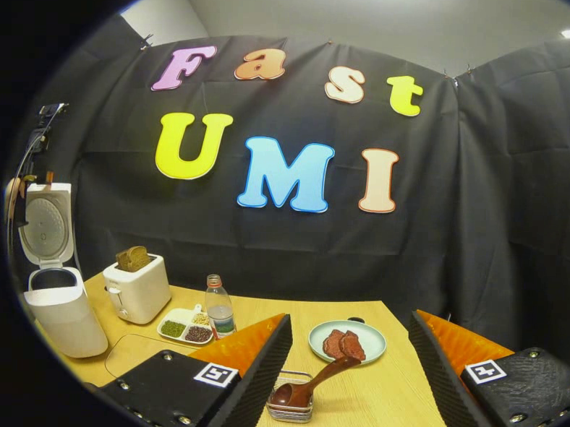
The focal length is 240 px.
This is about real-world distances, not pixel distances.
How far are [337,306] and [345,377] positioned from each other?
0.35m

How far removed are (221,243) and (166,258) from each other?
278mm

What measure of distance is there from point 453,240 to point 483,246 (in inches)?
5.42

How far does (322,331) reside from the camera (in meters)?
0.55

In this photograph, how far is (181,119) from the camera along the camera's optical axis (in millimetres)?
853

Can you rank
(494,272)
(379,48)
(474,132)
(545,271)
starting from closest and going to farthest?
1. (545,271)
2. (494,272)
3. (474,132)
4. (379,48)

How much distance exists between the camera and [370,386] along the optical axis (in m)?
0.32

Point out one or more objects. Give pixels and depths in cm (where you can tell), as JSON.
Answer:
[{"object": "small bottle", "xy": [219, 308], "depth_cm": 44.5}, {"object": "white toaster", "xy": [137, 294]}, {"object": "small wire chopstick holder", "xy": [288, 410]}, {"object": "dark wooden spoon", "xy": [312, 383]}, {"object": "white rice cooker", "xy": [64, 312]}, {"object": "wooden table", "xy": [362, 424]}]

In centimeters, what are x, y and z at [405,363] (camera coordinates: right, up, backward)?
(24.3, -39.5, -37.6)

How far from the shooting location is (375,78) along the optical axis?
35.08 inches

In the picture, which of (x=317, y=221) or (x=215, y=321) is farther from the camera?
(x=317, y=221)

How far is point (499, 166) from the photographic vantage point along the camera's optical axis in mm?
623

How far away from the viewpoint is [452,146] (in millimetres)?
840

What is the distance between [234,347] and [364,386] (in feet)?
1.37

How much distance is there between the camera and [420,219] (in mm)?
846

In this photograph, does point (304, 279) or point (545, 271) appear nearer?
point (545, 271)

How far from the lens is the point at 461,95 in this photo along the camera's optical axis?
0.85 meters

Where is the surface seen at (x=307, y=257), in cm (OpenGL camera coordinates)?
(8.3, -19.0, -87.6)
